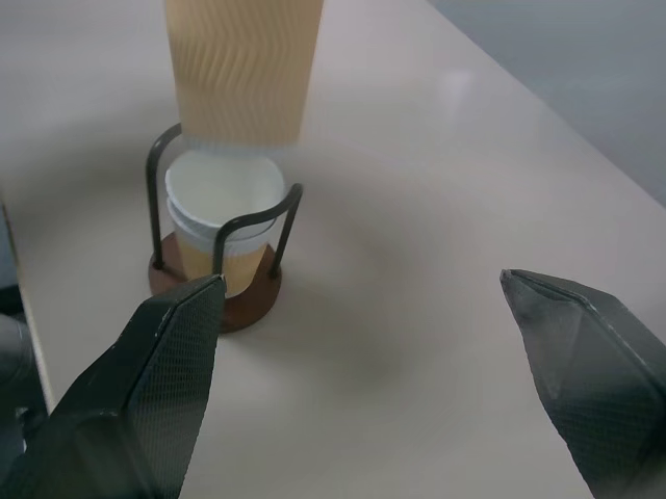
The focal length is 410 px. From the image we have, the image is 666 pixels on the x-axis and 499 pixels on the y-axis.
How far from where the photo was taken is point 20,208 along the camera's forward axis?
0.325 metres

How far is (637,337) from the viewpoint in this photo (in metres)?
0.066

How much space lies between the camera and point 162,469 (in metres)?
0.066

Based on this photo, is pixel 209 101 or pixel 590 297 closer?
pixel 590 297

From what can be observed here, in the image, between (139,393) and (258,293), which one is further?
(258,293)

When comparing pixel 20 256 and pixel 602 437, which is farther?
pixel 20 256

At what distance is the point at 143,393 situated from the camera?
0.060 metres

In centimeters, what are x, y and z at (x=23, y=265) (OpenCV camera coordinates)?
(-22.5, 1.2, 30.0)

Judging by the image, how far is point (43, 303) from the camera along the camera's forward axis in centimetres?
28.8

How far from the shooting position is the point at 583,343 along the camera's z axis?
7.2 cm

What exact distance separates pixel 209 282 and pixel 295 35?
119 mm

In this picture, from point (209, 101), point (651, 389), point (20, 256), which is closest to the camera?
point (651, 389)

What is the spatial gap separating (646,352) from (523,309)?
0.030m

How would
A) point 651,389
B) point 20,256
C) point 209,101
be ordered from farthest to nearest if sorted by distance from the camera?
point 20,256
point 209,101
point 651,389

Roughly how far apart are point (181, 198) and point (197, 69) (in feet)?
0.232

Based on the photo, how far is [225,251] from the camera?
0.748ft

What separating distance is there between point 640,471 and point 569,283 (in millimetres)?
34

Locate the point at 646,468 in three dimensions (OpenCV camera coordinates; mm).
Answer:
(49, 33, 62)

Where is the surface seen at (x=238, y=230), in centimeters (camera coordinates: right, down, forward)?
(-4.6, -1.0, 21.3)

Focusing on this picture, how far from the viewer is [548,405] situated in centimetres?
8.3

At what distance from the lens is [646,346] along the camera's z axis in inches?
2.54

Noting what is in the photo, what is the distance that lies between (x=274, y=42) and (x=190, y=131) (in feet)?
0.193
